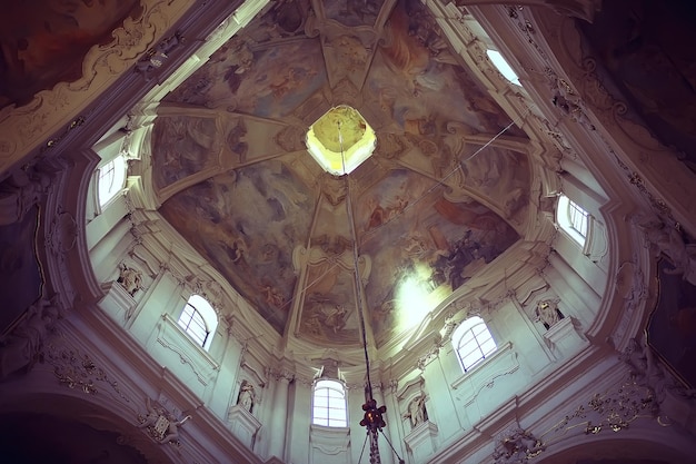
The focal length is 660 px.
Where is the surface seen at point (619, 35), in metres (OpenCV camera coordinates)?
(3.47, -2.51, 8.38)

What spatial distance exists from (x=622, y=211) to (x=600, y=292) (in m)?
2.10

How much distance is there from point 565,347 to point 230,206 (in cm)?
973

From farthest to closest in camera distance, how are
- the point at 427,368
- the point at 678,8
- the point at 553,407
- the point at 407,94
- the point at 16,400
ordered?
the point at 407,94 → the point at 427,368 → the point at 553,407 → the point at 16,400 → the point at 678,8

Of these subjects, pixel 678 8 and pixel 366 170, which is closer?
pixel 678 8

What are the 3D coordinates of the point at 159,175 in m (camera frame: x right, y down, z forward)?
(-4.65, -1.40, 16.22)

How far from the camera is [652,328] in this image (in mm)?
10398

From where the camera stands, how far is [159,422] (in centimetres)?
1072

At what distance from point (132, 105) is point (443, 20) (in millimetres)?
7297

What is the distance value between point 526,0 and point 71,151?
22.6 ft

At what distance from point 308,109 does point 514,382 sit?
1034cm

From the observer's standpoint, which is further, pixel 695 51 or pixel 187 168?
pixel 187 168

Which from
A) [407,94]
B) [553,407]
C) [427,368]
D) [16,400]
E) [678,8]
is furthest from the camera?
[407,94]

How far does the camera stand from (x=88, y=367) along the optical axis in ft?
34.6

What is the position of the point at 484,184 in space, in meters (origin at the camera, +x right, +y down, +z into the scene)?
(3.62, -1.27, 17.48)

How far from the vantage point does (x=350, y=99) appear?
19125mm

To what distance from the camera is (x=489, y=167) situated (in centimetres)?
1719

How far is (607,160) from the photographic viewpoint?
10570 millimetres

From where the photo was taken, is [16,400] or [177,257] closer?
[16,400]

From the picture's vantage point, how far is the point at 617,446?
10.2 meters

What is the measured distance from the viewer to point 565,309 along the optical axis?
13461 millimetres

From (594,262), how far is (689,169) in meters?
4.61

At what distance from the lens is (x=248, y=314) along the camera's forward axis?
1653 centimetres
